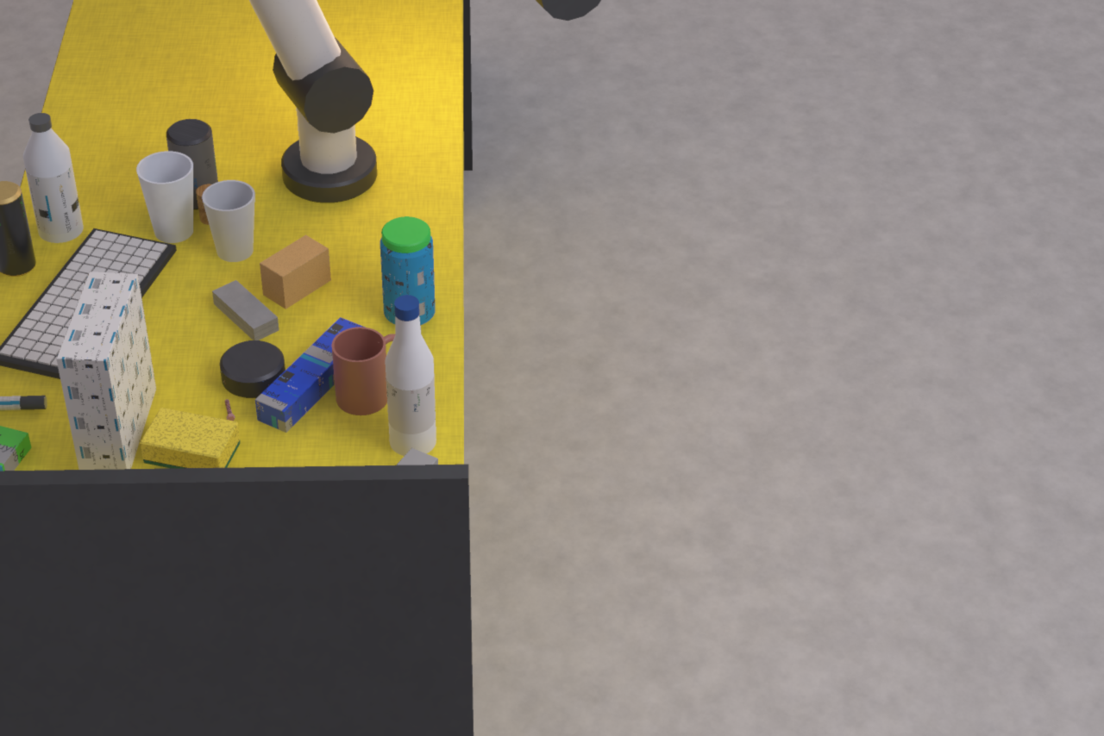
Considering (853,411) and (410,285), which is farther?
(853,411)

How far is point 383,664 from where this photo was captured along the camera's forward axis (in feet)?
6.821

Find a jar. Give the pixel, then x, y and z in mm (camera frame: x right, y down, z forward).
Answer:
(407, 265), at (-193, -137, 2600)

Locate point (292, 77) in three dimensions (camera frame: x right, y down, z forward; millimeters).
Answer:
(-370, -416, 2780)

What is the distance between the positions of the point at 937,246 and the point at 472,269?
3.276 feet

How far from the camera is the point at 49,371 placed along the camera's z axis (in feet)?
8.472

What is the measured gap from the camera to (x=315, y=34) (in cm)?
272.5

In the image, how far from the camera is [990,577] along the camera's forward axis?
11.335 ft

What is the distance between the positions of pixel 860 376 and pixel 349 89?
4.786 feet

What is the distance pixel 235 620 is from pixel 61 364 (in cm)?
48.1

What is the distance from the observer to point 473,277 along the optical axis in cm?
407.3

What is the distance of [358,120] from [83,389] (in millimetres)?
674

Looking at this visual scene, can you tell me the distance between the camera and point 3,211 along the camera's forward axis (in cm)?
267.0

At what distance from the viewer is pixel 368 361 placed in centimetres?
248.6

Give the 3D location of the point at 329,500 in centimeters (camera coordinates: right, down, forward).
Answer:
(-21.9, 13.0, 191.2)

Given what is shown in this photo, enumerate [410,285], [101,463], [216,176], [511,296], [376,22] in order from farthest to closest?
1. [511,296]
2. [376,22]
3. [216,176]
4. [410,285]
5. [101,463]

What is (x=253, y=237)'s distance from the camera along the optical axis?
2.781m

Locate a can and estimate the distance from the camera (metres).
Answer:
[251, 367], 2.559 metres

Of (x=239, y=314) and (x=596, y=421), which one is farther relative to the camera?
(x=596, y=421)
